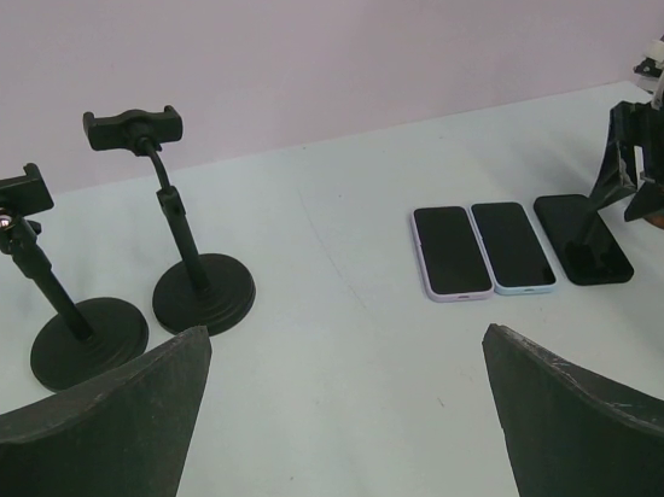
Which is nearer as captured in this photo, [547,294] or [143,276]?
[547,294]

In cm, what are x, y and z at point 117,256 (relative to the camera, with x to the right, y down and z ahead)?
(-26.2, 1.0, 58.6)

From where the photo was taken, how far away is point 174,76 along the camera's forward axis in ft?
2.01

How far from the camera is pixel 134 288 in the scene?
0.55 m

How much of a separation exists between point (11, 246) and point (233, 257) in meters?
0.24

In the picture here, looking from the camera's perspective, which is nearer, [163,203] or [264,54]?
[163,203]

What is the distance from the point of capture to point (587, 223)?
589 mm

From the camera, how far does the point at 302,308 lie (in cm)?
52.3

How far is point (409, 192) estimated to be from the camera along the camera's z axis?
2.146 feet

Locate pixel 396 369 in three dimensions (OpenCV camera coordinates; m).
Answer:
(0.065, 0.122, 0.466)

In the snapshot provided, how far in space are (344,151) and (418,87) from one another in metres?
0.15

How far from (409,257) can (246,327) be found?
0.21 metres

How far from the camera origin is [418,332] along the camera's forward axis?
19.53 inches

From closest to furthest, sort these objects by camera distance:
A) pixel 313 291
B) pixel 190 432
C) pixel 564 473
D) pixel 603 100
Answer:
1. pixel 564 473
2. pixel 190 432
3. pixel 313 291
4. pixel 603 100

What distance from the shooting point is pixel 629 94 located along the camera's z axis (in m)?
0.83

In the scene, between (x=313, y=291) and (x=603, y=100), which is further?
(x=603, y=100)

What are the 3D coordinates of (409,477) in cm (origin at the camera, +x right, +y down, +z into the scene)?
(6.7, 19.7, 39.3)

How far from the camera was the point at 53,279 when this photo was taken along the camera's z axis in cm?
42.9

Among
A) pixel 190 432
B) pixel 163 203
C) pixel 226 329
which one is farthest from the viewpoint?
pixel 226 329

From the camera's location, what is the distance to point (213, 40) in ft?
1.96

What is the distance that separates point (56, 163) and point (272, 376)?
0.43 m

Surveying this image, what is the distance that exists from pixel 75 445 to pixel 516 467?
101 millimetres

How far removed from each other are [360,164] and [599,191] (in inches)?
12.64
